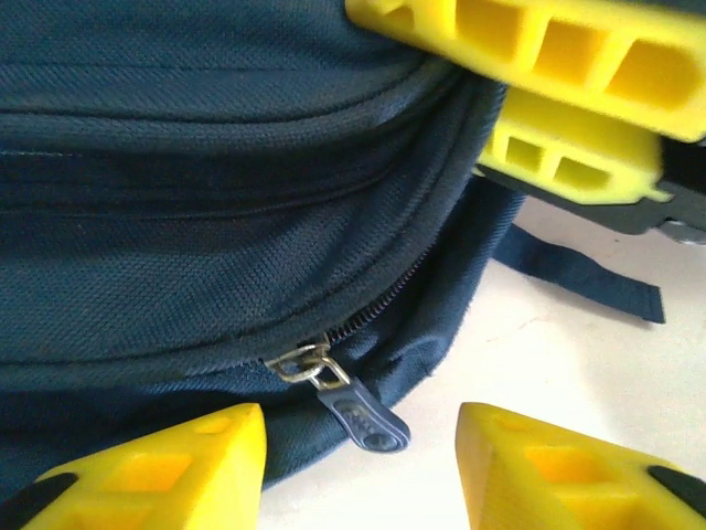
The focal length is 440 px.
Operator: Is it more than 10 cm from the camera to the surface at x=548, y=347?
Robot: Yep
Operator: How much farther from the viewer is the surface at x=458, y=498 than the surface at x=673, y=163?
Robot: Approximately 15.1 cm
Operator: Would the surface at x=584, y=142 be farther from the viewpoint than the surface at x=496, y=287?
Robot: Nope
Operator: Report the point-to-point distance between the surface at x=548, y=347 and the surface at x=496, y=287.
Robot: Approximately 4.8 cm
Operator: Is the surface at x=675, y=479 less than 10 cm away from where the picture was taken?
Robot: Yep
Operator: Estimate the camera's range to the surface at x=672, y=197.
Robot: Approximately 7.7 cm
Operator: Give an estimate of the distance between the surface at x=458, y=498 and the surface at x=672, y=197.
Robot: Approximately 20.1 cm
